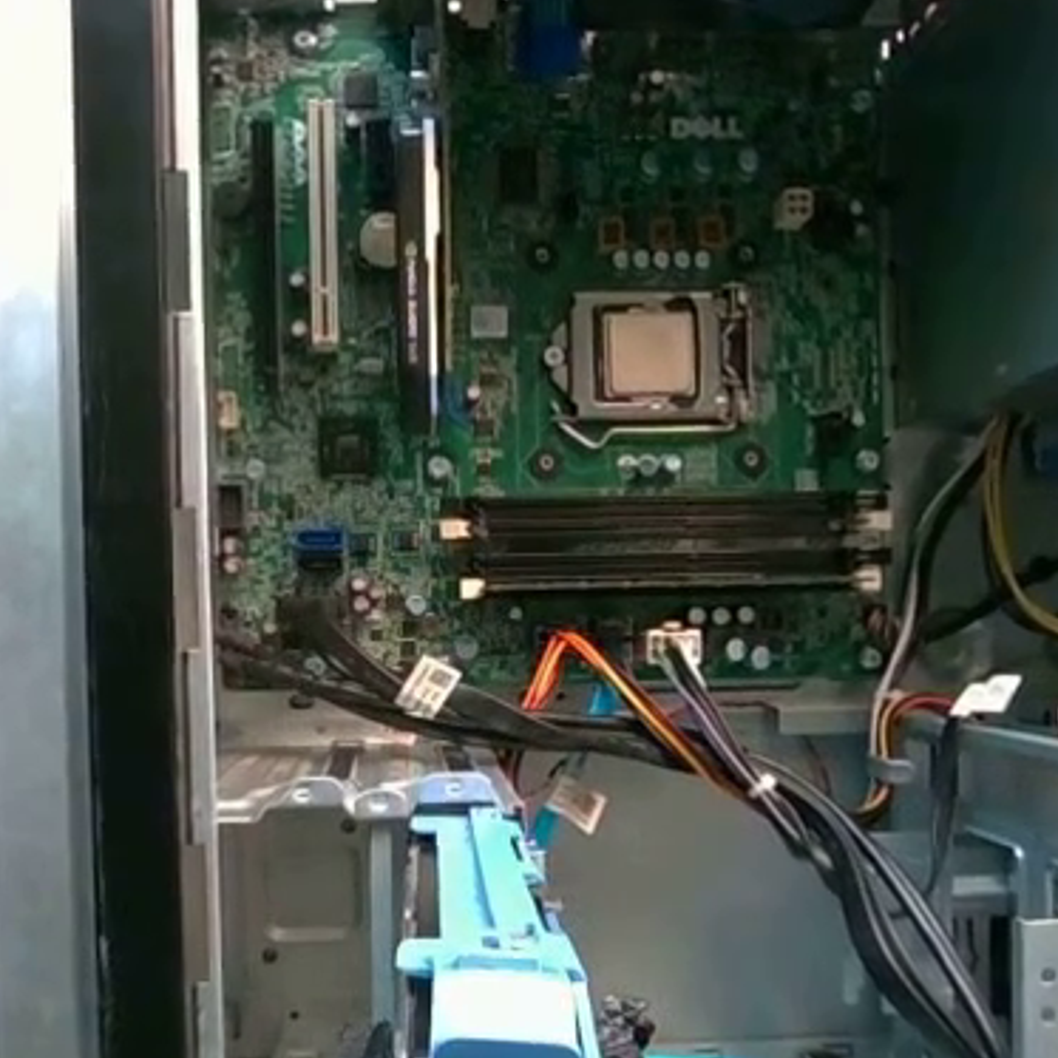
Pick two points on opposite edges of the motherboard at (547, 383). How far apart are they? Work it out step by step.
Real size ≈ 20.8 cm
Edge pixels: (547, 38), (547, 628)
Apparent size = 628 - 38 = 590 px
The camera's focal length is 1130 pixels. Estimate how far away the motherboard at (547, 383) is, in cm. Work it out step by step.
Depth = focal length · real size / apparent size = 1130 · 20.8 / 590 = 39.8 cm
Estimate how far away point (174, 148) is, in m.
0.250
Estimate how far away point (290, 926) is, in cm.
41.9
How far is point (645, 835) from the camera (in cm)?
42.9
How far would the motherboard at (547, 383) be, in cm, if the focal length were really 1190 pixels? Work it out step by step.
Depth = focal length · real size / apparent size = 1190 · 20.8 / 590 = 42.0 cm
